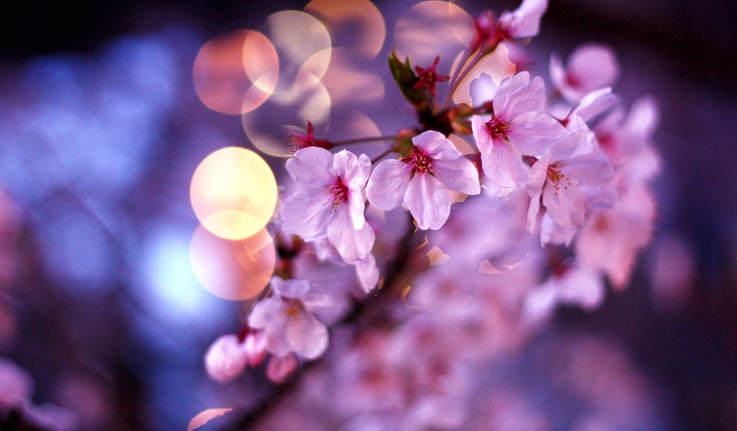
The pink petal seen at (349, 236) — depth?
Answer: About 12.2 cm
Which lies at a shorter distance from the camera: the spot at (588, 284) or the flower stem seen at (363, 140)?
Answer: The flower stem seen at (363, 140)
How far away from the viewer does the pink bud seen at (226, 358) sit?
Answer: About 15.8 cm
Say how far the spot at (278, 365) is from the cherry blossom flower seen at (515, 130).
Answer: About 11.2 cm
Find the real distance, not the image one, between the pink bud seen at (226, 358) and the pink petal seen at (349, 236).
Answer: About 7.1 cm
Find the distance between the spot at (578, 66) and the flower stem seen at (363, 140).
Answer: About 11.5 cm
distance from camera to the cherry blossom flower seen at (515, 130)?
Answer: About 12.1 cm
